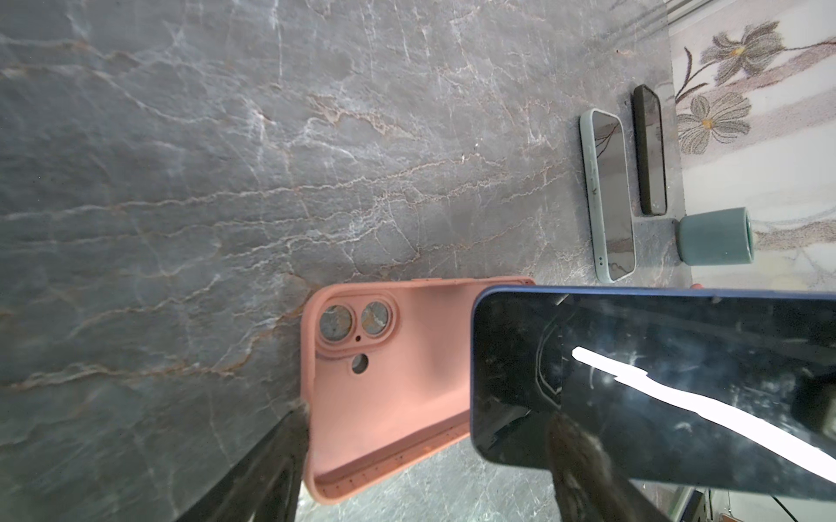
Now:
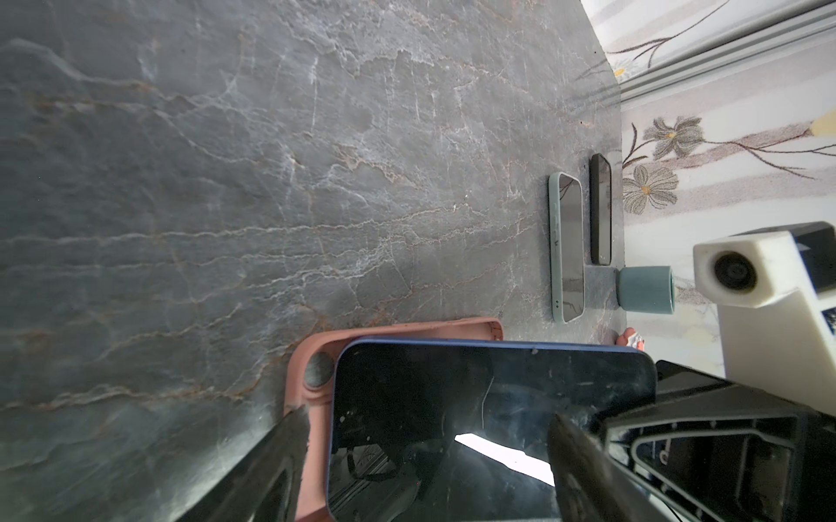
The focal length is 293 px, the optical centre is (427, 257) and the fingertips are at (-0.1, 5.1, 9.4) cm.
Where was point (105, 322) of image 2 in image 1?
[70, 299]
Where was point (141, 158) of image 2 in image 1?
[86, 124]
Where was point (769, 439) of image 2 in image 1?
out of view
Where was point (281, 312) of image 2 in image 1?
[266, 282]
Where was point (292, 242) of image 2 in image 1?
[271, 207]
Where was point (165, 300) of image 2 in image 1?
[133, 274]
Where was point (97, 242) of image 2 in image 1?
[49, 216]
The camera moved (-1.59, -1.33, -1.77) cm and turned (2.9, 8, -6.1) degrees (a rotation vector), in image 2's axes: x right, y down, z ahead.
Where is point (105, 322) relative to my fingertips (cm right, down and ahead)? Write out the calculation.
Same point in image 1: (70, 299)
Lens distortion: small
With the camera's turn undone = (70, 299) rotated by (-2.9, -8, 6.1) degrees = (-61, 276)
Parallax in x = -61 - 105 = -166 px
Pixels from centre = -61 - 427 = -488 px
Depth = (focal length * move right - pixels from centre * move ahead) / parallax = (293 * (-1.59) - (-488) * (-1.77)) / (-166) = (-465.87 - 863.76) / (-166) = -1329.63 / (-166) = 8.0 cm
Right of the camera = (x - centre x) * depth / focal length = (105 - 427) * 8.0 / 293 = -8.8 cm
Down from the camera = (y - centre y) * depth / focal length = (322 - 257) * 8.0 / 293 = 1.8 cm
Offset = (right, down, depth) - fingertips = (-8.8, 1.8, 8.0) - (-0.1, 5.1, 9.4) = (-8.7, -3.3, -1.4) cm
Between the fingers? no
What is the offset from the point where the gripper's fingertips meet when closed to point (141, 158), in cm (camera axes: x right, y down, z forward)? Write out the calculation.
Same point in image 1: (86, 124)
Lens distortion: small
With the camera's turn undone = (86, 124) rotated by (-2.9, -8, 6.1) degrees = (3, 74)
Parallax in x = 3 - 141 = -138 px
Pixels from centre = 3 - 427 = -424 px
Depth = (focal length * move right - pixels from centre * move ahead) / parallax = (293 * (-1.59) - (-424) * (-1.77)) / (-138) = (-465.87 - 750.48) / (-138) = -1216.35 / (-138) = 8.8 cm
Right of the camera: about -8.7 cm
Down from the camera: about -2.8 cm
Offset = (right, down, depth) - fingertips = (-8.7, -2.8, 8.8) - (-0.1, 5.1, 9.4) = (-8.6, -7.9, -0.6) cm
Between the fingers? no
